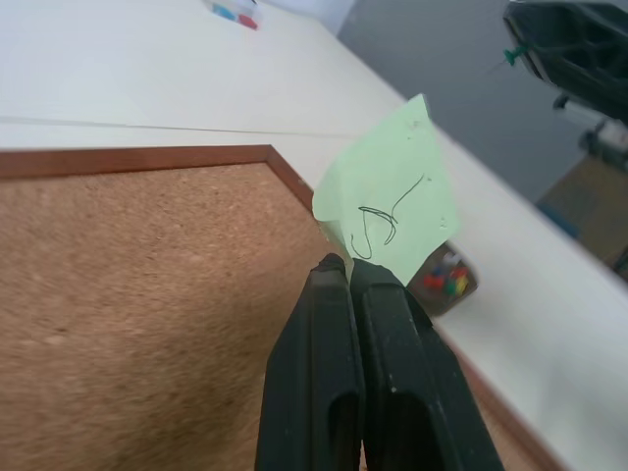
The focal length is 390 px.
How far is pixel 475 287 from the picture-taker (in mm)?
288

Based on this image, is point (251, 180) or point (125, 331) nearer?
point (125, 331)

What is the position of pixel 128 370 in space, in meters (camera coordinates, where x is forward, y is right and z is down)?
(0.129, -0.062, 0.044)

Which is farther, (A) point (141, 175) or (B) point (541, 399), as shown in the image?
(B) point (541, 399)

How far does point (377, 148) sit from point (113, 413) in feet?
0.394

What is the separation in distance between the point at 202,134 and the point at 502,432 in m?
0.263

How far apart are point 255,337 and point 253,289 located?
0.085 ft

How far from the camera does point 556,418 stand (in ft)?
0.794

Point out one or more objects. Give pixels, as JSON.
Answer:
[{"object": "tiny green-headed pushpin", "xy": [510, 58]}]

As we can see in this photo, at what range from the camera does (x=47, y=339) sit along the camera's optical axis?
12.4cm

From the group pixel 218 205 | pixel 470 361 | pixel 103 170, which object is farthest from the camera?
pixel 470 361

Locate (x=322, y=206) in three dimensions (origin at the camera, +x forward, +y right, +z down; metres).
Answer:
(0.119, 0.003, -0.010)

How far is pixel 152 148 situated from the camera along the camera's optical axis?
0.216 meters

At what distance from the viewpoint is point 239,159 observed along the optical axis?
0.831 feet

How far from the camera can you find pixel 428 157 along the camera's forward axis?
134 millimetres

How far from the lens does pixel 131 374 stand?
12.9 centimetres

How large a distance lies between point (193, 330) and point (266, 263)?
5.8cm

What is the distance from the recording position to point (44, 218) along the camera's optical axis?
15.4 centimetres
